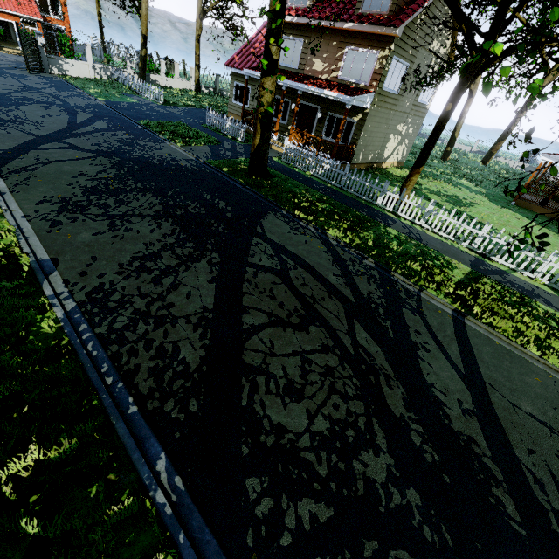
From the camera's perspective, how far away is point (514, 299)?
7961mm

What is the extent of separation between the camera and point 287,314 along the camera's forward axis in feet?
18.2

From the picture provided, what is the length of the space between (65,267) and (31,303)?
106 centimetres

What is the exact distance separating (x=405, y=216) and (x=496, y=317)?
5.72 metres

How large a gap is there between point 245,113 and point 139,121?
21.4 feet

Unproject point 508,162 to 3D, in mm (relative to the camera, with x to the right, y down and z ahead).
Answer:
(34427, -17509, 41969)

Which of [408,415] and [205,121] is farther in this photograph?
[205,121]

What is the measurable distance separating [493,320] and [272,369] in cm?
604

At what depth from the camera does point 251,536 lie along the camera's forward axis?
2.81m

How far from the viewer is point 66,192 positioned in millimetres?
7609

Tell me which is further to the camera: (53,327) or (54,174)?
(54,174)

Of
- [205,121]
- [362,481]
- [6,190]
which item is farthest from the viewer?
[205,121]

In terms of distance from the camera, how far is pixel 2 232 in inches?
218

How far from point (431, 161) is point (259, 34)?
61.3ft

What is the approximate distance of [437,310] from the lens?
22.5 ft

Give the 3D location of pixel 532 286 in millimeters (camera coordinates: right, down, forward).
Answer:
(7994, 235, 8836)

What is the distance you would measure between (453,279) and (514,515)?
601 centimetres

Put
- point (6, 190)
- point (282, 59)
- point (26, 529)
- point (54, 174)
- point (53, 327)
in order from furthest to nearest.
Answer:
point (282, 59), point (54, 174), point (6, 190), point (53, 327), point (26, 529)

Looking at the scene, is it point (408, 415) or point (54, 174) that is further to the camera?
point (54, 174)

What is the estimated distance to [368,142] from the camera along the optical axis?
1630 centimetres

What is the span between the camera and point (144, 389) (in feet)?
12.4

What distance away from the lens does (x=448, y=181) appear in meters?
20.5

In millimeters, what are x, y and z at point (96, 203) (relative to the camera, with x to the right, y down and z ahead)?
(-4905, -2049, 7492)
